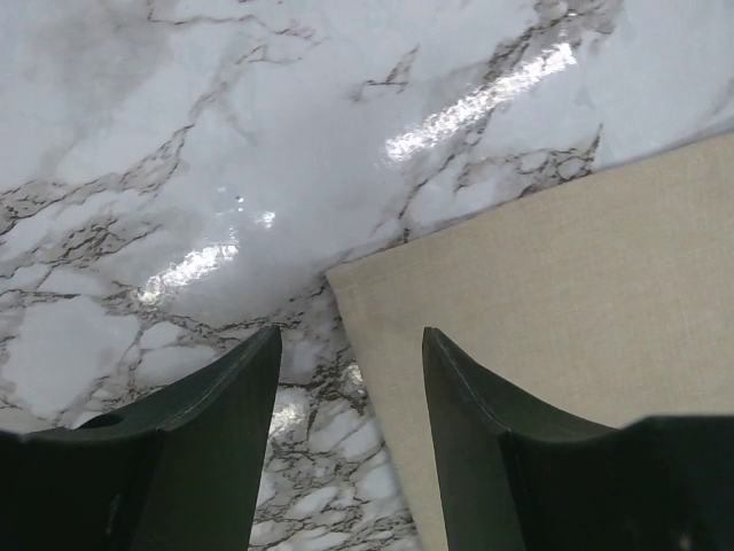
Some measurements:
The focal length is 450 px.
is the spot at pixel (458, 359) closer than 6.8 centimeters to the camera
No.
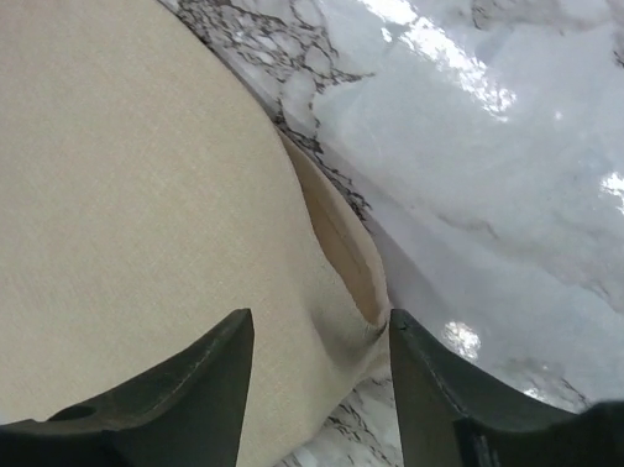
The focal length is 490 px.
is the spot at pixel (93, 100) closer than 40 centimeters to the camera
Yes.
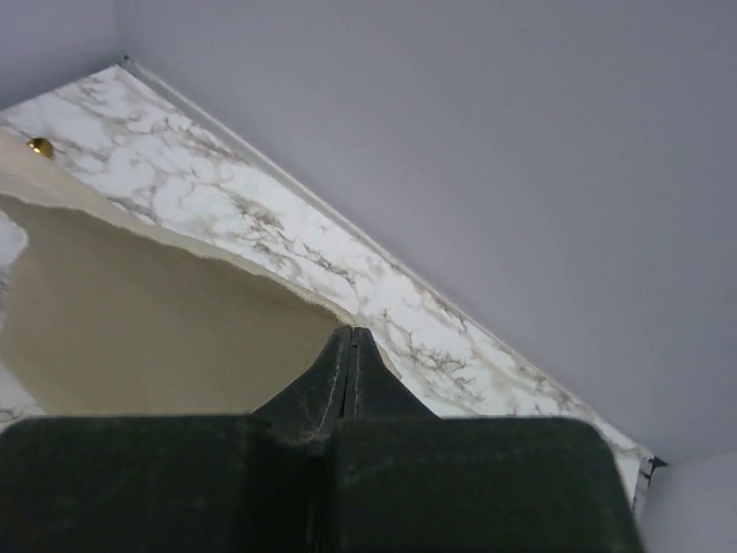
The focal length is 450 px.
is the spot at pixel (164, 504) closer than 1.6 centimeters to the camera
No.
